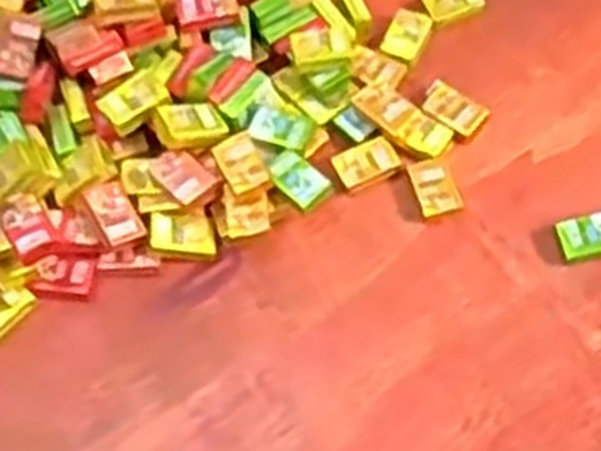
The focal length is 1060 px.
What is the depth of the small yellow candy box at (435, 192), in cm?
43.7
